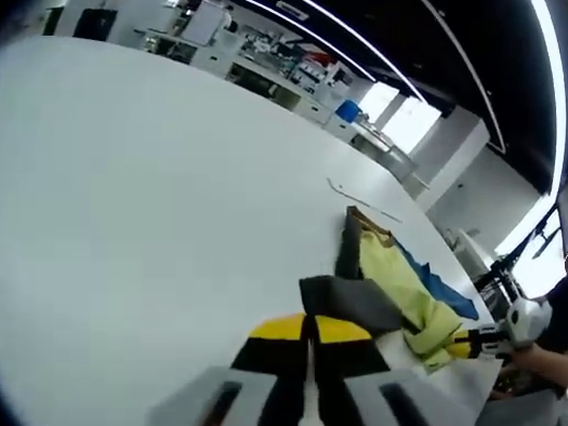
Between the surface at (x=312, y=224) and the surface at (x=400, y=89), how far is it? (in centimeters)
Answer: 736.7 centimeters
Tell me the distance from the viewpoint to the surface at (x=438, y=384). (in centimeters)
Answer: 20.3 centimeters
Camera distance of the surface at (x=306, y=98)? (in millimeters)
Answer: 2199 millimeters
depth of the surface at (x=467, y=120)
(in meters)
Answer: 3.216 meters
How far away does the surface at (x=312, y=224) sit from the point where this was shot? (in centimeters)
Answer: 35.1 centimeters
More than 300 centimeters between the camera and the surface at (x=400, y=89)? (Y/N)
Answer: Y
